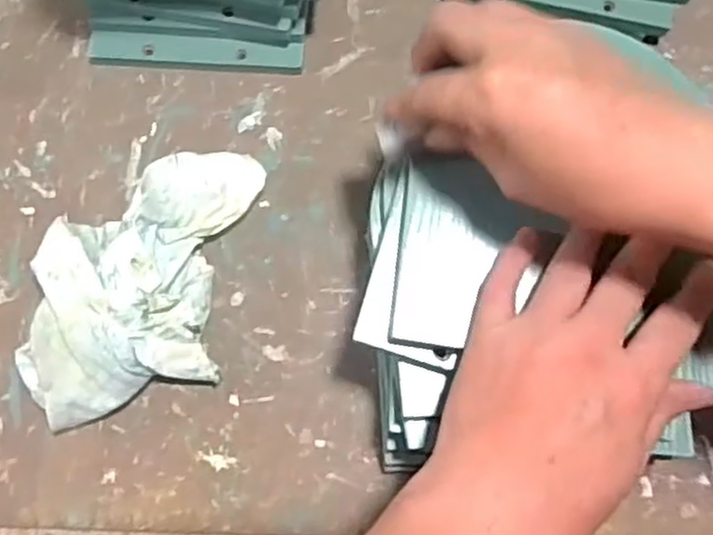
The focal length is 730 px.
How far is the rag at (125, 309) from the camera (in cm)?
44.1
